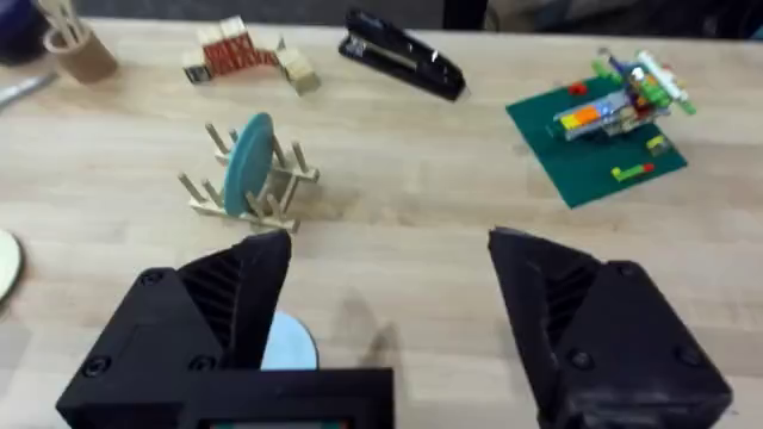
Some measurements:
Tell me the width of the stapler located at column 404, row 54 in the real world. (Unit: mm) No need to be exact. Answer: Edge to edge, the stapler located at column 404, row 54 spans 56 mm.
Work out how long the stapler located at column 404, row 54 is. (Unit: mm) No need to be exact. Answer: In the real world, the longest dimension of the stapler located at column 404, row 54 is about 168 mm.
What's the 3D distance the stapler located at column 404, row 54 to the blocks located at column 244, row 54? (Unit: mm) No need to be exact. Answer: As the crow flies, the stapler located at column 404, row 54 to the blocks located at column 244, row 54 is 215 mm.
